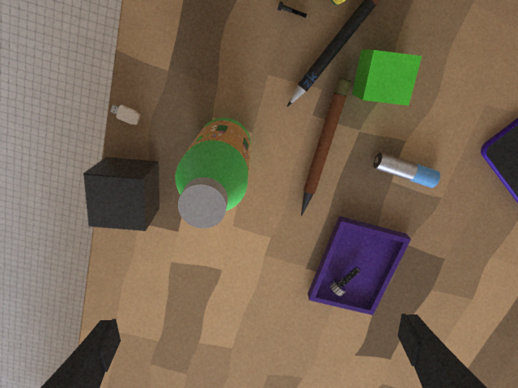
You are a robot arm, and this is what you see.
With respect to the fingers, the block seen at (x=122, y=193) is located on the left.
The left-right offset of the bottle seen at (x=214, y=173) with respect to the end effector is 29 millimeters left.
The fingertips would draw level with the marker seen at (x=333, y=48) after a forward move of 243 millimeters.
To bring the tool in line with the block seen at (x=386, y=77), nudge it right.
